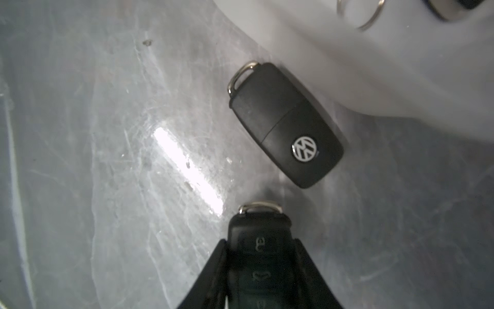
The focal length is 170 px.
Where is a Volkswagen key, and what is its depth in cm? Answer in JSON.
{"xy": [286, 125], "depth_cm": 8.6}
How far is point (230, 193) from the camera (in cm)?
10.5
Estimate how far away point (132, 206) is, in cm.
10.9
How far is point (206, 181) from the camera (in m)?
0.10
